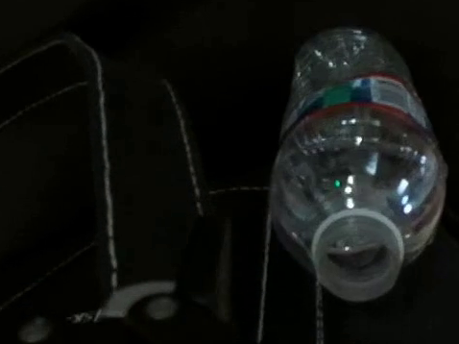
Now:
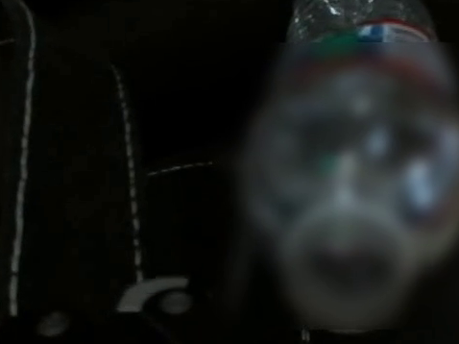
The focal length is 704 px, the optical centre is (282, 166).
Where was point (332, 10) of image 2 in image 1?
[329, 64]
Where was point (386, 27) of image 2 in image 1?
[372, 79]
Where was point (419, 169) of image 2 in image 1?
[404, 185]
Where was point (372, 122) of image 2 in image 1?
[367, 152]
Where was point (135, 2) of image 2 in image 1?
[162, 59]
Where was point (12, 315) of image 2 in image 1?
on the gripper
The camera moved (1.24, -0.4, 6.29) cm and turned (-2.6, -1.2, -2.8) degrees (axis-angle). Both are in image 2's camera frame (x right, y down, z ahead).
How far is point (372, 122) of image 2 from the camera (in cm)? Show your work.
Match in image 1: (367, 152)
Lens distortion: small
Without the rotation = (367, 152) rotated by (2.6, 1.2, 2.8) degrees = (384, 124)
Disparity in x = 384 - 372 = 12 px
Pixels from centre = 384 - 282 = 102 px
Depth = (focal length * move right - pixels from centre * move ahead) / disparity = (704 * 1.24 - 102 * 6.29) / 12 = (872.96 - 641.58) / 12 = 231.38 / 12 = 19.3 cm
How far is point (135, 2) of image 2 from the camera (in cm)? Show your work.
Match in image 1: (162, 59)
Lens distortion: small
Without the rotation = (162, 59) rotated by (2.6, 1.2, 2.8) degrees = (182, 21)
Disparity in x = 182 - 135 = 47 px
Pixels from centre = 182 - 282 = -100 px
Depth = (focal length * move right - pixels from centre * move ahead) / disparity = (704 * 1.24 - (-100) * 6.29) / 47 = (872.96 - (-629)) / 47 = 1501.96 / 47 = 32.0 cm
